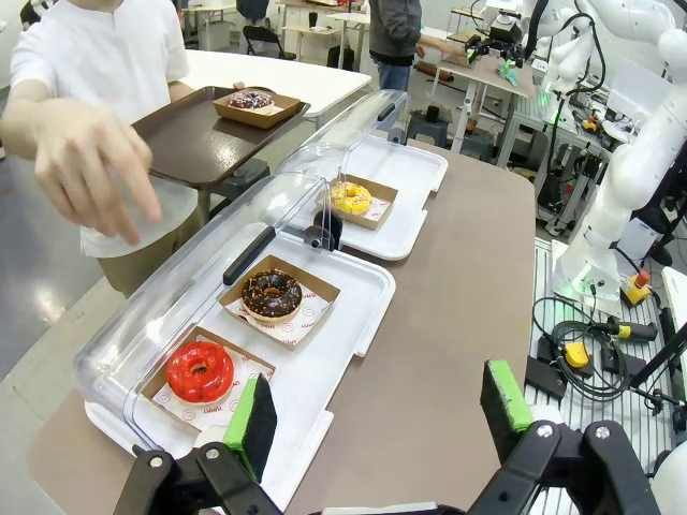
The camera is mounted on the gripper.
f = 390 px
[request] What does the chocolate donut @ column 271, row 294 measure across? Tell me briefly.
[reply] My estimate is 9.0 centimetres.
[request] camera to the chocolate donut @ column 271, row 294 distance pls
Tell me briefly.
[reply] Roughly 58.3 centimetres.
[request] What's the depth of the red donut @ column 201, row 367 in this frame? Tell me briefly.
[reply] Approximately 47.5 centimetres.
